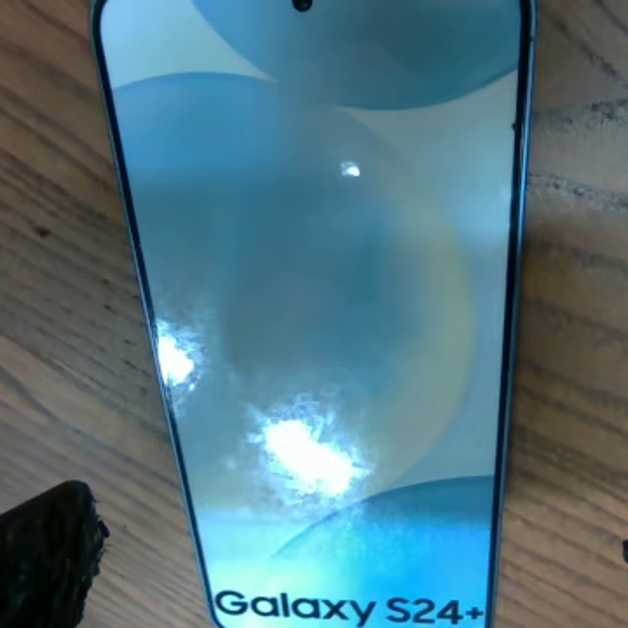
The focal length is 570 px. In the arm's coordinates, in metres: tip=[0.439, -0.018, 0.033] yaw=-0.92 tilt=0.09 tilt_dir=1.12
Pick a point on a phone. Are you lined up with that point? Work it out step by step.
Phone: at (318, 128)
Spot straight below the gripper: (378, 420)
Error right in the image: about -0.012 m
Error up in the image: about 0.060 m
Image right, in the arm's axes = (cos(yaw), sin(yaw)) = (cos(-0.92), sin(-0.92)) = (0.606, -0.796)
Image up, in the arm's axes = (-sin(yaw), cos(yaw)) = (0.796, 0.606)
Move = error right * image right + error up * image up = -0.012 * (0.606, -0.796) + 0.060 * (0.796, 0.606) = (0.040, 0.046) m
Target = tip + move = (0.439, -0.018) + (0.040, 0.046) = (0.479, 0.028) m
Length of the move = sqrt(0.040^2 + 0.046^2) = 0.061 m
Lined up (within 0.02 m)? 0.061 >= 0.02, so no
